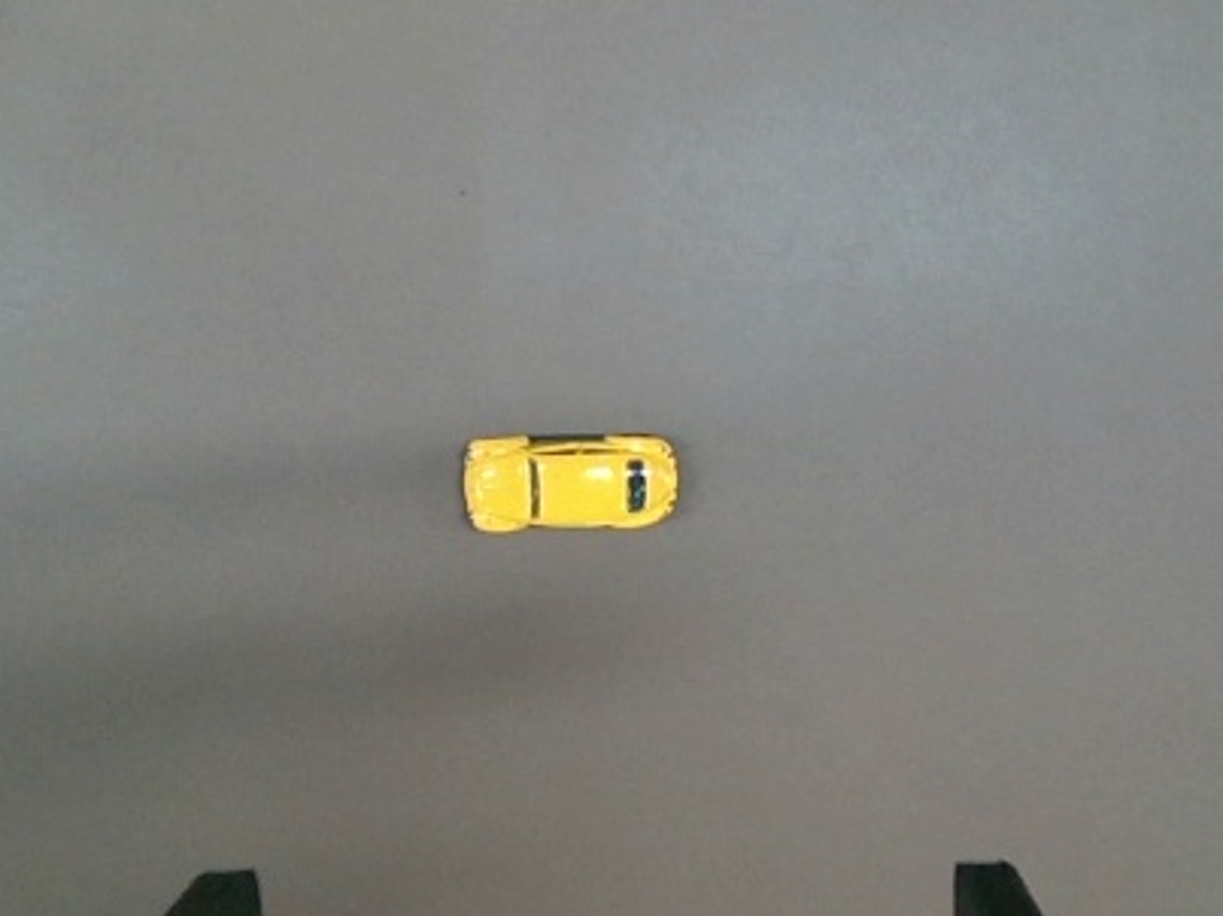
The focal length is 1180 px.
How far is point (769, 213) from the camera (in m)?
0.584
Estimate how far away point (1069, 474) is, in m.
0.600
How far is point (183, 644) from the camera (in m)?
0.606
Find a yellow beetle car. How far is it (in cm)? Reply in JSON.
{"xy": [599, 480], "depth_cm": 55.9}
